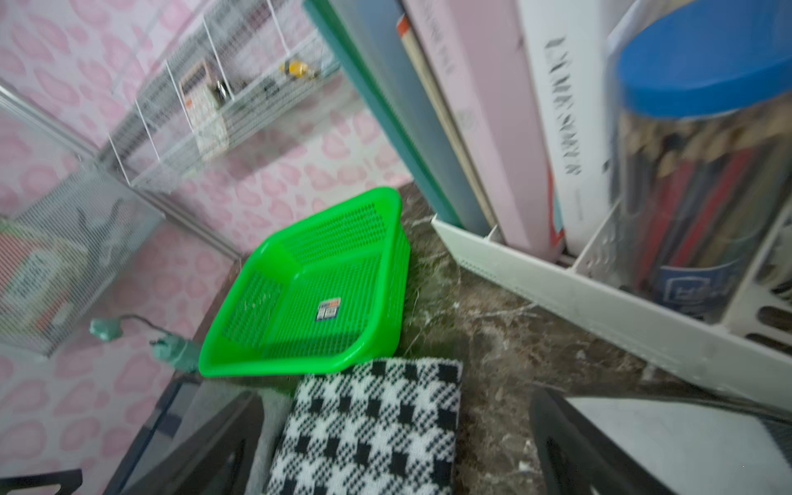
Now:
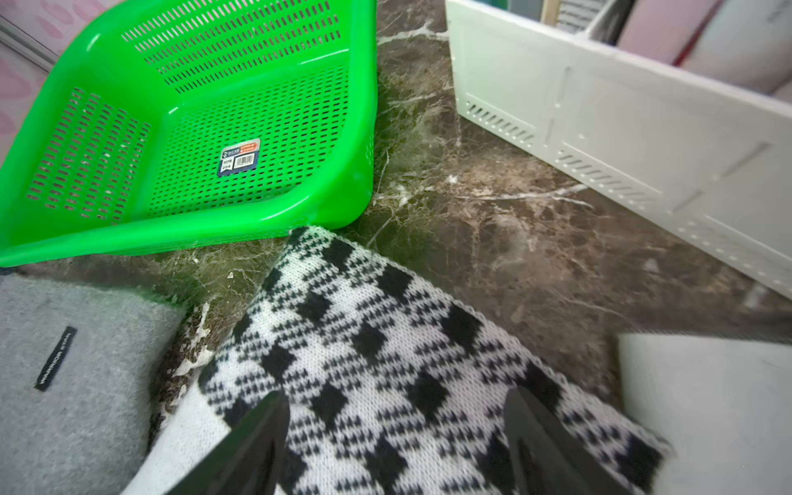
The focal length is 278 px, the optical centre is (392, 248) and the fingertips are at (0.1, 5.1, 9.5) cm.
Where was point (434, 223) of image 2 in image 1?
[446, 335]
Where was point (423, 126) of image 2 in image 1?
[438, 272]
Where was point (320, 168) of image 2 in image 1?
[366, 328]
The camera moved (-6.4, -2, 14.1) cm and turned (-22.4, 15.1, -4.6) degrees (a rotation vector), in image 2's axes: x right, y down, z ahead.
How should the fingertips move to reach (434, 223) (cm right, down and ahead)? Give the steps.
In image 1: (446, 335)
Lens distortion: small
Corrected for the turn = (446, 335) rotated by (22.4, -15.1, 4.6) degrees = (368, 224)
Parallax in x = 368 − 434 = -66 px
Pixels from centre = 368 − 392 = -24 px
Depth = (focal length × move right − pixels from centre × move ahead) ÷ parallax = (278 × (-6.4) − (-24) × 14.1) ÷ (-66) = (-1779.2 − (-338.4)) ÷ (-66) = -1440.8 ÷ (-66) = 21.8 cm
Right of the camera ≈ 3.3 cm
Down from the camera ≈ -1.8 cm
From the fingertips = (right, down, depth) − fingertips = (3.3, -1.8, 21.8) − (0.1, 5.1, 9.5) = (3.2, -6.9, 12.3) cm
Is that point where the fingertips would close? no
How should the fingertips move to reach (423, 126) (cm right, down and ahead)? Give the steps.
In image 1: (438, 272)
Lens distortion: small
Corrected for the turn = (438, 272) rotated by (22.4, -15.1, 4.6) degrees = (366, 161)
Parallax in x = 366 − 423 = -57 px
Pixels from centre = 366 − 392 = -26 px
Depth = (focal length × move right − pixels from centre × move ahead) ÷ parallax = (278 × (-6.4) − (-26) × 14.1) ÷ (-57) = (-1779.2 − (-366.6)) ÷ (-57) = -1412.6 ÷ (-57) = 24.8 cm
Right of the camera ≈ 2.7 cm
Down from the camera ≈ -10.2 cm
From the fingertips = (right, down, depth) − fingertips = (2.7, -10.2, 24.8) − (0.1, 5.1, 9.5) = (2.6, -15.3, 15.3) cm
Is that point where the fingertips would close? no
